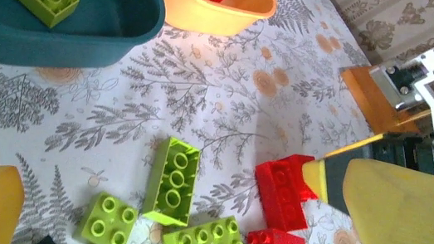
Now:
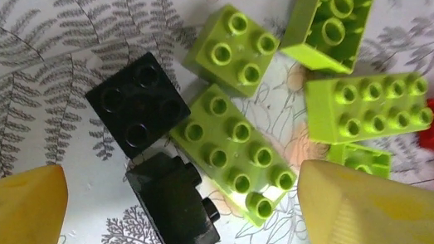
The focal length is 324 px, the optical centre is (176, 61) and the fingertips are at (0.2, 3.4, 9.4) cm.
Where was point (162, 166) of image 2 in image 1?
out of view
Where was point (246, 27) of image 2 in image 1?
[114, 206]
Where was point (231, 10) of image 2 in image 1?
[105, 195]
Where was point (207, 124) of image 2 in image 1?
out of view
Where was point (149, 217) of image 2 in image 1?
out of view
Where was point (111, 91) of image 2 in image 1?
out of view
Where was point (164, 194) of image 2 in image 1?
out of view
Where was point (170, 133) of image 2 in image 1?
out of view
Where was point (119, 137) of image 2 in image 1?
out of view
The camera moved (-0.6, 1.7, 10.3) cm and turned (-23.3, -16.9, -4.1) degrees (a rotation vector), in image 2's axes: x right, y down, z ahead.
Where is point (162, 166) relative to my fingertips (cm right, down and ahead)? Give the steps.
Same point in image 1: out of view, so can't triangulate
Depth by eye ≈ 12.9 cm
Right of the camera = (x - centre x) * depth / focal length = (162 - 176) * 12.9 / 324 = -0.6 cm
Down from the camera = (y - centre y) * depth / focal length = (166 - 61) * 12.9 / 324 = 4.2 cm
From the fingertips = (right, down, depth) - fingertips = (-0.6, 4.2, 12.9) - (0.2, 3.4, 9.4) = (-0.8, 0.8, 3.5) cm
Is that point where the fingertips would close? no
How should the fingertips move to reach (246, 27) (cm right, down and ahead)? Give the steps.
Same point in image 1: (114, 206)
Lens distortion: small
Without the rotation = (114, 206) rotated by (23.3, 16.9, 4.1) degrees = (208, 63)
Shift in x = 208 - 246 = -38 px
Pixels from centre = 208 - 176 = 32 px
Depth = (focal length * move right - pixels from centre * move ahead) / shift = (324 * (-0.6) - 32 * 10.3) / (-38) = (-194.4 - 329.6) / (-38) = -524 / (-38) = 13.8 cm
Right of the camera = (x - centre x) * depth / focal length = (246 - 176) * 13.8 / 324 = 3.0 cm
Down from the camera = (y - centre y) * depth / focal length = (27 - 61) * 13.8 / 324 = -1.4 cm
From the fingertips = (right, down, depth) - fingertips = (3.0, -1.4, 13.8) - (0.2, 3.4, 9.4) = (2.8, -4.8, 4.4) cm
Is that point where the fingertips would close? no
